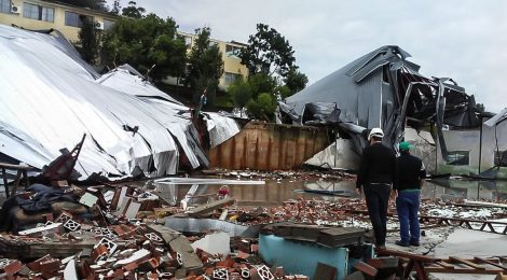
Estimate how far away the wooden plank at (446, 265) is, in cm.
559.8
